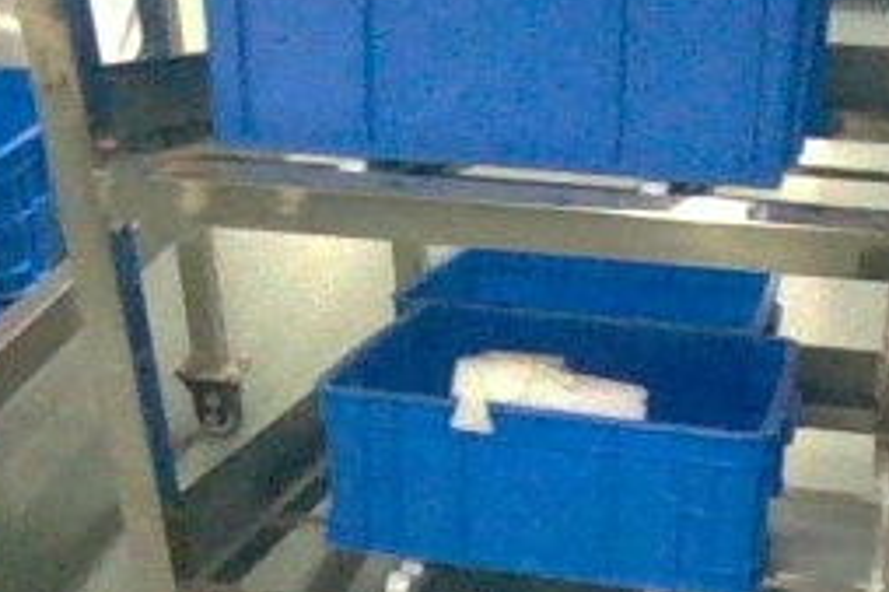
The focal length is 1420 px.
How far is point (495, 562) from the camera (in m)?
1.308
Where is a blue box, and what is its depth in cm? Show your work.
Position in the image: (645, 506)
Edge pixels: (326, 425), (779, 471)
Apparent size = sqrt((779 - 326)^2 + (471 - 425)^2) = 455 px
Actual size ≈ 41.2 cm
Distance = focal length * actual size / apparent size = 1420 * 41.2 / 455 = 128.6 cm
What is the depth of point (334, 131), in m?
1.073
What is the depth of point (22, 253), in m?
1.541
